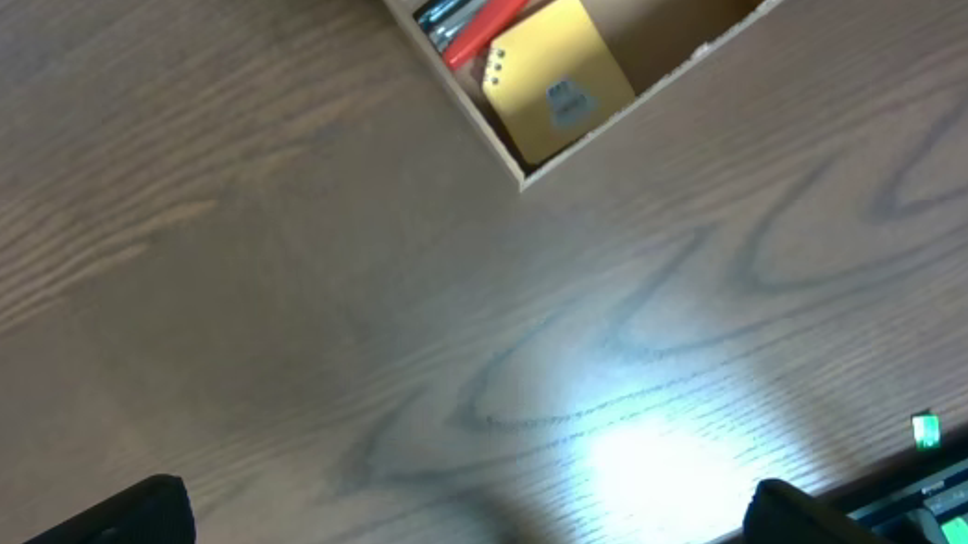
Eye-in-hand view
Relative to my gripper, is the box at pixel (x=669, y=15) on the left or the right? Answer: right
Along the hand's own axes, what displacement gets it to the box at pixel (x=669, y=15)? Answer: right 13.0 cm, then up 6.6 cm, then forward 34.5 cm
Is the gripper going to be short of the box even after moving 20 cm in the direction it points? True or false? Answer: true
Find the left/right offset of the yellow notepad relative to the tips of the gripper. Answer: right 6.0 cm
